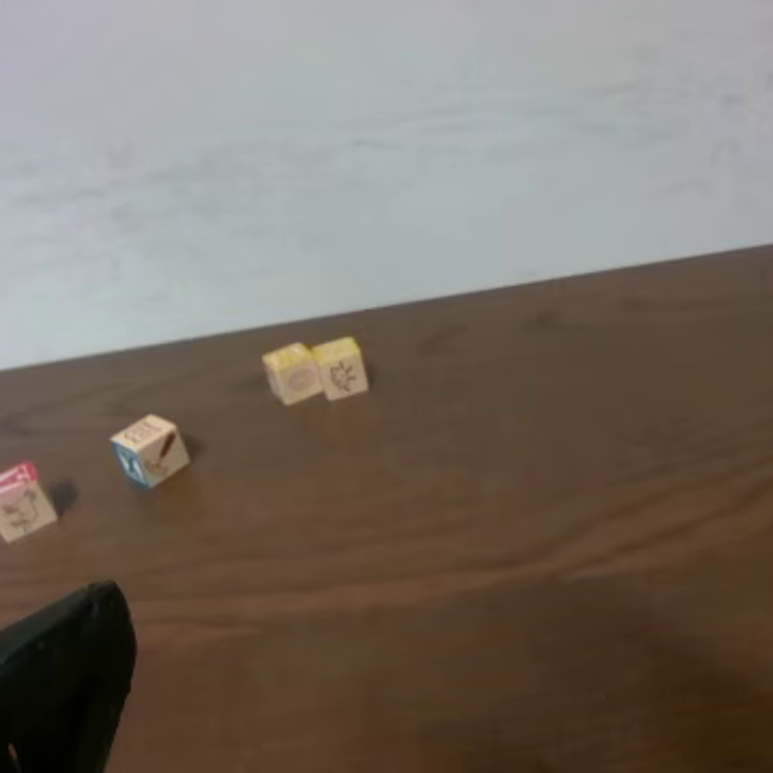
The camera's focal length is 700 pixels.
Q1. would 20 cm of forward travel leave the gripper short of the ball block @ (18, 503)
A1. Yes

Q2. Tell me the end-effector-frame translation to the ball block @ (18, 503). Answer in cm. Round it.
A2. 25 cm to the left, then 15 cm down, then 26 cm forward

